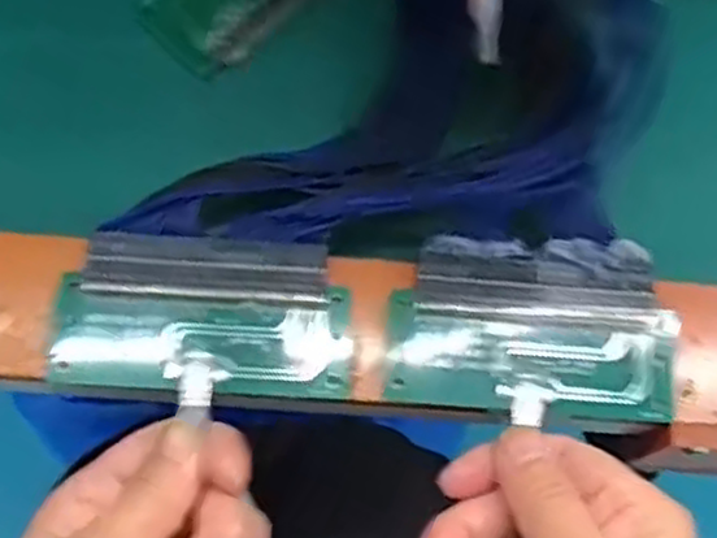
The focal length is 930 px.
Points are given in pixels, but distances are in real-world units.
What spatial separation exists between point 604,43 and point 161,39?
0.519 ft

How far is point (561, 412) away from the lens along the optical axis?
12.24 inches

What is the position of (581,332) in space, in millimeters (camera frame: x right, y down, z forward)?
(75, 22, 317)

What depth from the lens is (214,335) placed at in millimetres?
309

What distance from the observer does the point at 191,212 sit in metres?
0.32

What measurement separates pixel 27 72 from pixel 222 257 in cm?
11.3

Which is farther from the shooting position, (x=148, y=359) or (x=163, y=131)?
(x=163, y=131)

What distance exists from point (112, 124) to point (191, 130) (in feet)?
0.10

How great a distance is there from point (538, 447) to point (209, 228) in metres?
0.13

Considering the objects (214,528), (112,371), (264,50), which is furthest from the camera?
(264,50)

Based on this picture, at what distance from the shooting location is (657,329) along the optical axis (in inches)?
12.52

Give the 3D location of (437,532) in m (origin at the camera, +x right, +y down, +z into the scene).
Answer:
(0.024, 0.083, 0.284)

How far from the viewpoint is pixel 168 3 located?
0.36 meters

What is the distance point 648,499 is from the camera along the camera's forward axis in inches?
11.27

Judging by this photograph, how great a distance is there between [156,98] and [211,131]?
0.079ft

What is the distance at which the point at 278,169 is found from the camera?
33.0 centimetres

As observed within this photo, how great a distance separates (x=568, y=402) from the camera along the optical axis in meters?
0.31

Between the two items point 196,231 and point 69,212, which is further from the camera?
point 69,212

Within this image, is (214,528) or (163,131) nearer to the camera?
(214,528)

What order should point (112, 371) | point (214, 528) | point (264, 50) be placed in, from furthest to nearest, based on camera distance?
point (264, 50)
point (112, 371)
point (214, 528)

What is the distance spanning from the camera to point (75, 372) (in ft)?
0.99

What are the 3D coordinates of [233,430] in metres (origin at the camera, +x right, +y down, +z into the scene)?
(-0.041, 0.052, 0.294)

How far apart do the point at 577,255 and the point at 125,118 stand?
0.18 metres
